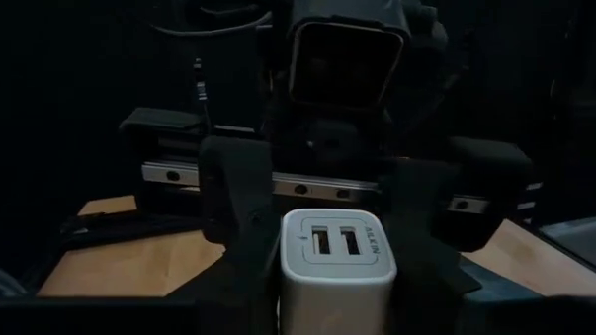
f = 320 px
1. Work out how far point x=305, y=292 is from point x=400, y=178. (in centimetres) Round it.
roughly 8cm
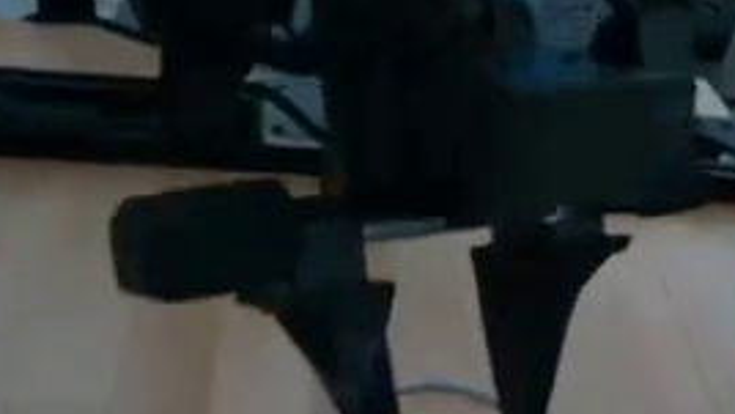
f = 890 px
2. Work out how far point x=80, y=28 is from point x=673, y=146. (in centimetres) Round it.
roughly 52cm
